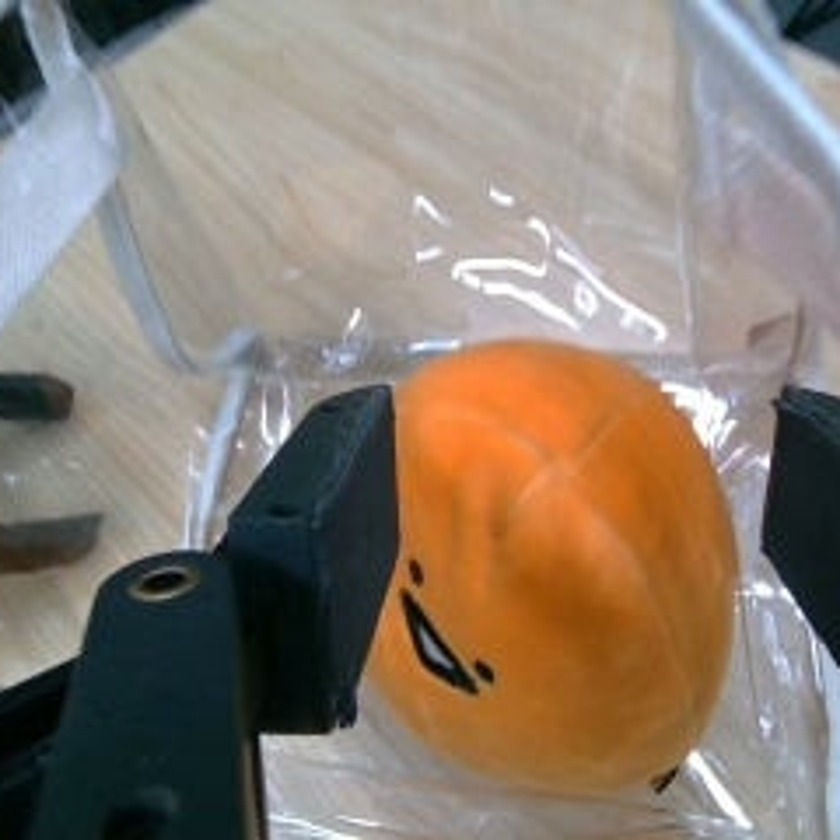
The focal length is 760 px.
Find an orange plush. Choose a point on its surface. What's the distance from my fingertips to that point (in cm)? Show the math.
Where the fingertips would meet: pixel (580, 464), depth ≈ 11.2 cm
Orange plush: pixel (561, 561), depth ≈ 14.8 cm
Forward = object depth − fingertip depth = 14.8 − 11.2 = 3.6 cm
Right of the fingertips ≈ -0.1 cm
Down from the fingertips ≈ 2.1 cm
Straight-line distance = √(forward² + right² + down²) = √(3.6² + (-0.1)² + 2.1²) = 4.2 cm
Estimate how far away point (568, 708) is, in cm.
15.7
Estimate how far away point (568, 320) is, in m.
0.335
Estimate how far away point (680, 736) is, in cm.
17.0
